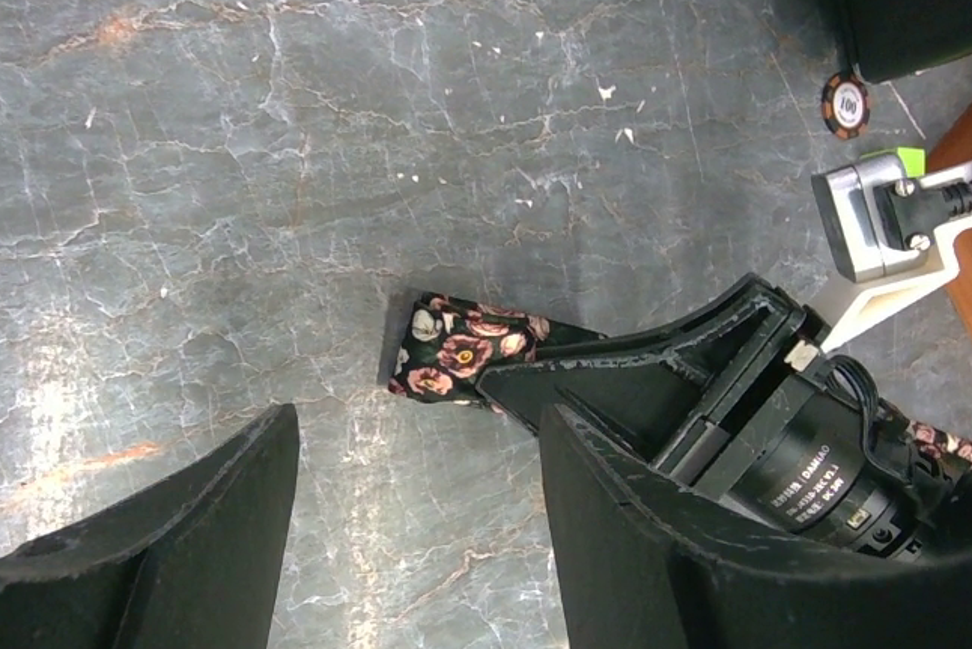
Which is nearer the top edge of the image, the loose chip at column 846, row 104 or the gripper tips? The loose chip at column 846, row 104
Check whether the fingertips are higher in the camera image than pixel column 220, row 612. Yes
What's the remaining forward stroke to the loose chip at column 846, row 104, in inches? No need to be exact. Approximately 11 inches
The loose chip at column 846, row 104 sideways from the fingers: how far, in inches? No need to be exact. 10 inches to the right
